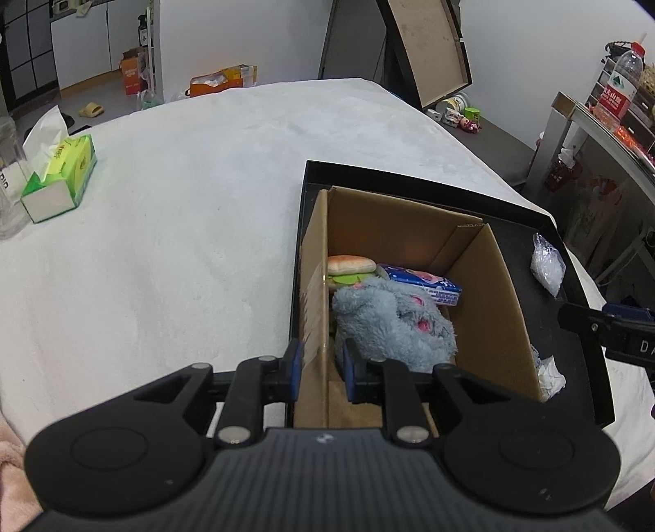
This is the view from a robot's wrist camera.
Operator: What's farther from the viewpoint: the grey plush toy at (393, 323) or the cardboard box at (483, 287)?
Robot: the cardboard box
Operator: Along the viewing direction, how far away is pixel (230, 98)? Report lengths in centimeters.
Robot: approx. 53.7 cm
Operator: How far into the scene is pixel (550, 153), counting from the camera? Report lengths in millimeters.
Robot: approx. 473 mm
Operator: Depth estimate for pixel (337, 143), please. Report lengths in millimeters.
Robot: approx. 477 mm
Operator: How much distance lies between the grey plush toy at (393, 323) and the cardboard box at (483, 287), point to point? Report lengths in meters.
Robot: approx. 0.107 m
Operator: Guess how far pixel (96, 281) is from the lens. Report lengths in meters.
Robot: approx. 0.259 m
